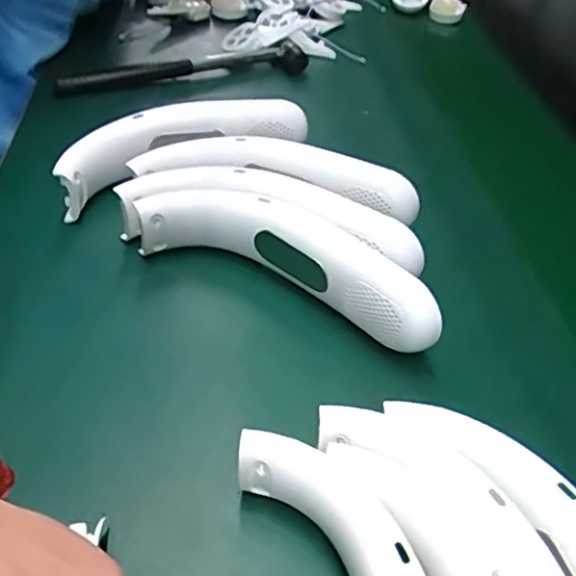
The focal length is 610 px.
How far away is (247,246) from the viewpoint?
1.299 ft

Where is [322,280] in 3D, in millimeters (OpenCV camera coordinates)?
(21, -4, 369)

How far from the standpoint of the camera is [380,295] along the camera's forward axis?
339 mm

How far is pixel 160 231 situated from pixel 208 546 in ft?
0.671

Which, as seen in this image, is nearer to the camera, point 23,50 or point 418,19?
point 23,50

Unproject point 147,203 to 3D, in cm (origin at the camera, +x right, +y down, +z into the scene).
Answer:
(-9.1, -5.5, 39.3)

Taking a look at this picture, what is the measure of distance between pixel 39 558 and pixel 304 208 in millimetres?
250

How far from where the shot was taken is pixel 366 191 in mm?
402

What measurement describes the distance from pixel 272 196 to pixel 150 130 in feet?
0.418

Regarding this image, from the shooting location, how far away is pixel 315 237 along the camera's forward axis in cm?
35.7

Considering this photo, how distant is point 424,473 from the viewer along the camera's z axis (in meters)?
0.255

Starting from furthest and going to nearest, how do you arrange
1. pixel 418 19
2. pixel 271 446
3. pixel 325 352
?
pixel 418 19 → pixel 325 352 → pixel 271 446

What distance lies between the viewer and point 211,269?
1.335 feet

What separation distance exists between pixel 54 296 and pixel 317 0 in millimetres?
500

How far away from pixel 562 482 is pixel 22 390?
0.271m

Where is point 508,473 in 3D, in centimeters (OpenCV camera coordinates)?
(9.4, 7.9, 25.7)

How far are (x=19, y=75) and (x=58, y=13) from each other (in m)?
0.071

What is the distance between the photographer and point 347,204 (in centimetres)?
38.4

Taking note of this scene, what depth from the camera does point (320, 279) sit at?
37.0cm

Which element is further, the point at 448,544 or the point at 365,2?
the point at 365,2

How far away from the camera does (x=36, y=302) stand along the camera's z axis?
1.224 ft

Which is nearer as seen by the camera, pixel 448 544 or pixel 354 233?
pixel 448 544

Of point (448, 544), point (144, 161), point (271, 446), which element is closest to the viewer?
point (448, 544)
